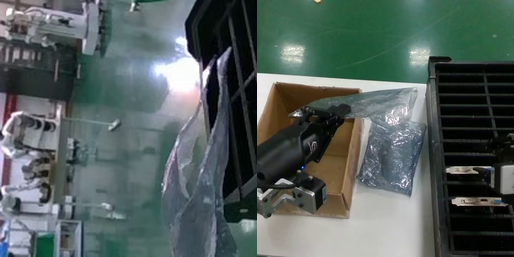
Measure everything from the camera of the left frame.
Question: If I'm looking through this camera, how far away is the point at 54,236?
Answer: Roughly 6.30m from the viewpoint.

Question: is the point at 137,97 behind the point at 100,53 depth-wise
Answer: no

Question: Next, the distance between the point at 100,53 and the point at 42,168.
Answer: The distance is about 2.29m.

